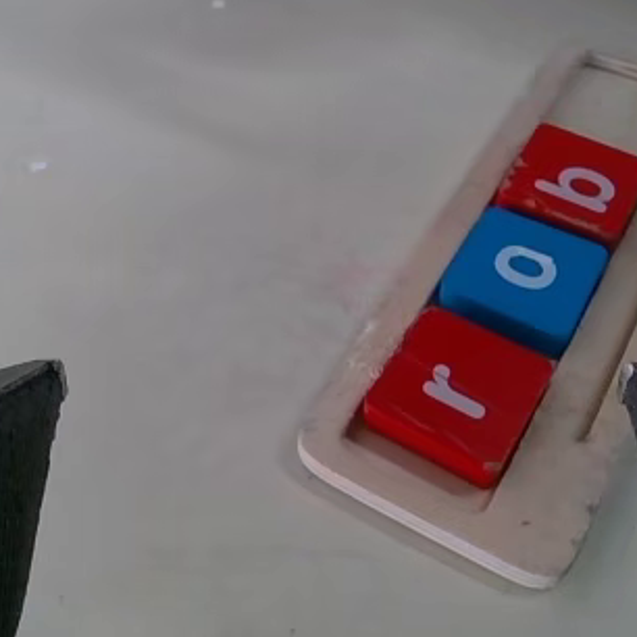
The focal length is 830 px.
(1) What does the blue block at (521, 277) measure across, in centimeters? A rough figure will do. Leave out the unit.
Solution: 3
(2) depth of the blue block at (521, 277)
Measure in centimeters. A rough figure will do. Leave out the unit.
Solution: 19
